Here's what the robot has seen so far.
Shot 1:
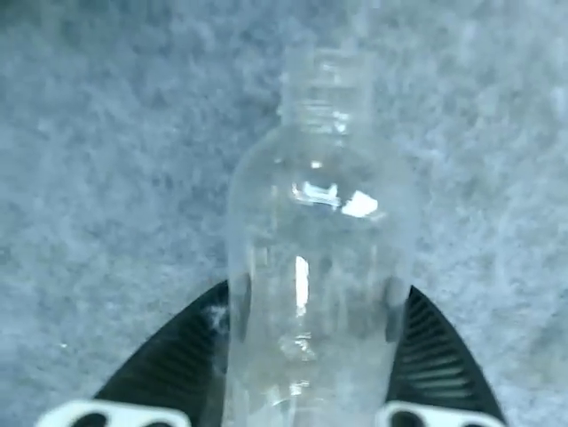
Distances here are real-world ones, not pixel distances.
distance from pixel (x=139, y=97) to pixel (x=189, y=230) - 3.8 centimeters
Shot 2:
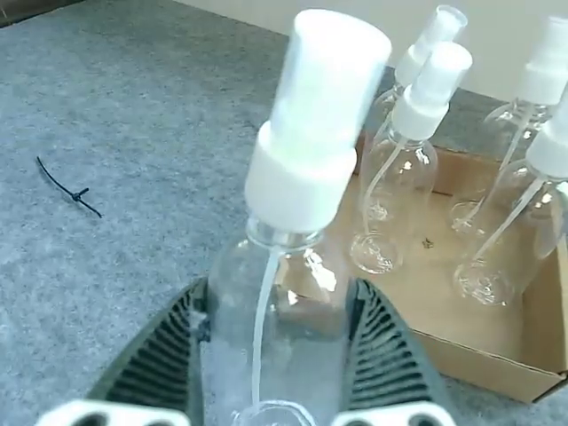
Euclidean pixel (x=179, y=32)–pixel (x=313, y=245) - 52.8 centimeters
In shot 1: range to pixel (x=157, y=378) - 8.4 centimeters
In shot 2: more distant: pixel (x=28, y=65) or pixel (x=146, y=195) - pixel (x=28, y=65)
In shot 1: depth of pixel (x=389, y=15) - 9.2 centimeters
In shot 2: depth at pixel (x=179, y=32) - 54.0 centimeters
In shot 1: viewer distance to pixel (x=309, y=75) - 9.7 centimeters
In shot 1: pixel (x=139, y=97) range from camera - 10.0 centimeters
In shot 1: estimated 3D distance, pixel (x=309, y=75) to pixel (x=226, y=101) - 2.1 centimeters
